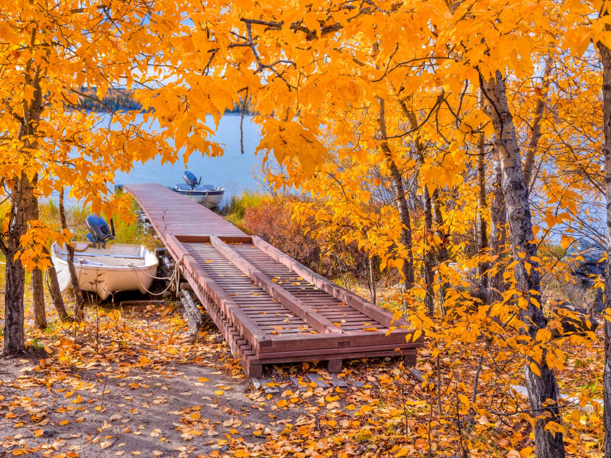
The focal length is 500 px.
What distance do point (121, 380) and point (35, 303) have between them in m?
2.47

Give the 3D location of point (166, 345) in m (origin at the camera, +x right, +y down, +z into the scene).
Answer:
(-1.91, 1.60, 6.75)

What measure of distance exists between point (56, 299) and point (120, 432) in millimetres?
4012

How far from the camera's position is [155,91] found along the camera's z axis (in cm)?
221

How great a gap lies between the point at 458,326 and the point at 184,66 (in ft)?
7.65

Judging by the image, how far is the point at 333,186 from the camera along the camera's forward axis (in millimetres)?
6599

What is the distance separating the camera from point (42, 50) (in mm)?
4199

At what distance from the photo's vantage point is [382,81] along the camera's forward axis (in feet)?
8.36

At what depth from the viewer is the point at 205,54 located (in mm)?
2386

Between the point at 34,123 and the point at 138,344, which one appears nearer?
the point at 34,123

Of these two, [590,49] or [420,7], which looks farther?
[590,49]

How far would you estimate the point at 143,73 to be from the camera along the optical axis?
5096 millimetres

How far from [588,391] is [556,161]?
10.5ft

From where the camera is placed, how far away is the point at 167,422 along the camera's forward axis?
4090 millimetres

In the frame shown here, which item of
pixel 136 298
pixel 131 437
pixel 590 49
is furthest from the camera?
pixel 136 298

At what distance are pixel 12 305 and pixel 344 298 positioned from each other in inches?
162

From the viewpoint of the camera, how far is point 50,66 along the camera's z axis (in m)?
4.47

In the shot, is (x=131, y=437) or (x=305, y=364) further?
(x=305, y=364)

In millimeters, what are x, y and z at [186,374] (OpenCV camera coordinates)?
(-1301, 1582, 5361)

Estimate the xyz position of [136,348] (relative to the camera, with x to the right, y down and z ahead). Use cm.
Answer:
(-218, 154, 631)

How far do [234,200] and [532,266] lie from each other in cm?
1855

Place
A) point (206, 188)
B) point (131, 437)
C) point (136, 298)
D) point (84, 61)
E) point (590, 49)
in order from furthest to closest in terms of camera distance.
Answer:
point (206, 188) > point (136, 298) > point (590, 49) > point (84, 61) > point (131, 437)

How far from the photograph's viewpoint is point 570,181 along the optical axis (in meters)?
4.97
